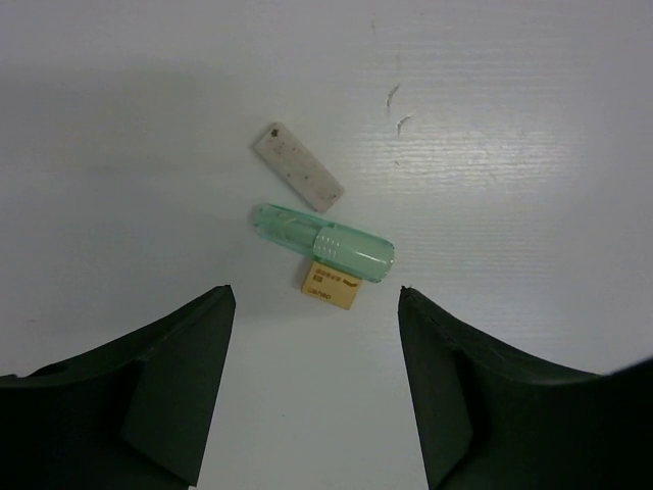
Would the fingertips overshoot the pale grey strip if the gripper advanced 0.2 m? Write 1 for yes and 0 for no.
1
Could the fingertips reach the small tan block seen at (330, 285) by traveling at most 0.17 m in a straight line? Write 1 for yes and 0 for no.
1
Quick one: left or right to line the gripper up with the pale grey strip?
Left.
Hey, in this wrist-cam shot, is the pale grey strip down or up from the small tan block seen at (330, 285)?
Up.
